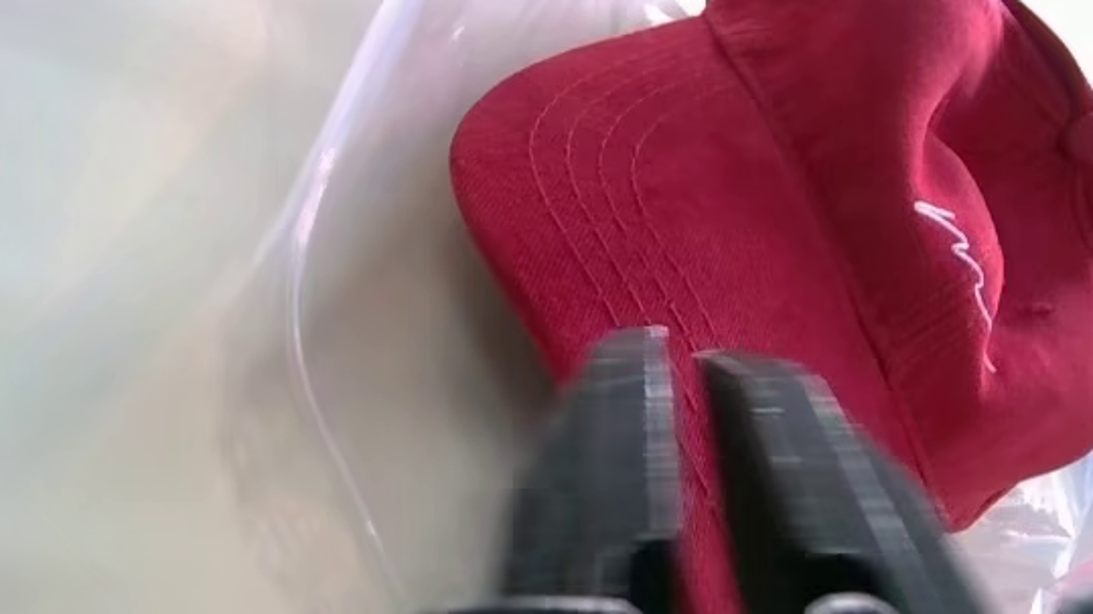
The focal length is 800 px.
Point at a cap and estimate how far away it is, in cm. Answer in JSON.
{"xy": [852, 173], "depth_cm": 19.1}
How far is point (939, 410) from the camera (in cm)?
18.2
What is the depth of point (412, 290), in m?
0.156
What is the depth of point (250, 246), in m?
0.137
